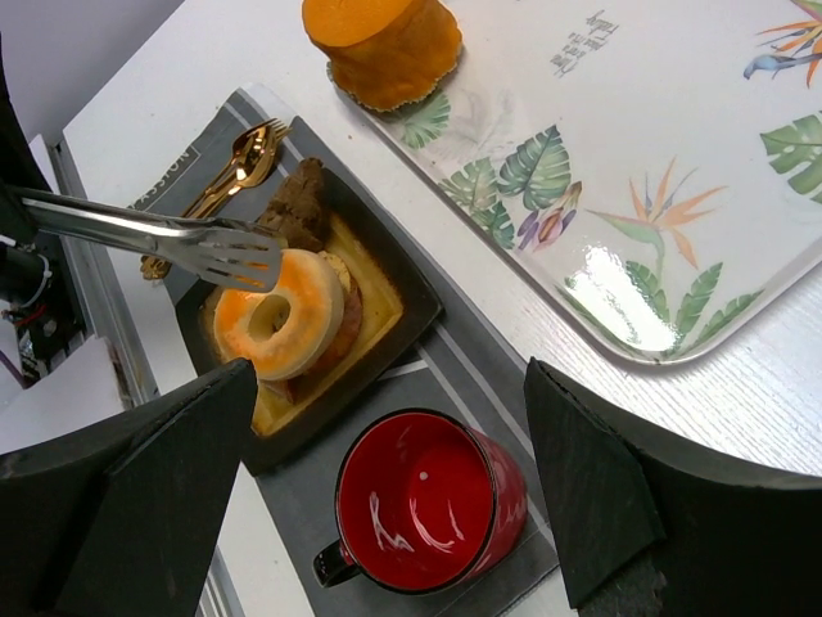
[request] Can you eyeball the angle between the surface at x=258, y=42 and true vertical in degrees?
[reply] 90 degrees
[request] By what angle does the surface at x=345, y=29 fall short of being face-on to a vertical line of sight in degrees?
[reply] 4 degrees
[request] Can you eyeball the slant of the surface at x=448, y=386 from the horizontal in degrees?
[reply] 3 degrees
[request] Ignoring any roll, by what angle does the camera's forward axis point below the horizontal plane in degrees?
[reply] 58 degrees
